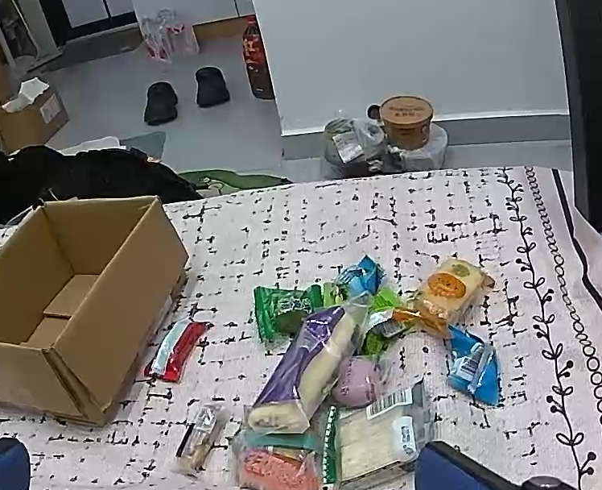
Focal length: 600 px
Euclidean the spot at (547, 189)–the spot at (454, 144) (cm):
106.0
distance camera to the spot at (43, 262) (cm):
61.2
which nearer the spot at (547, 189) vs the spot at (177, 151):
spot at (547, 189)
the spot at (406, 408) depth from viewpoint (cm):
39.6
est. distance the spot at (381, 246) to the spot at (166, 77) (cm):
210.5
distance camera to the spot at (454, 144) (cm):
163.8
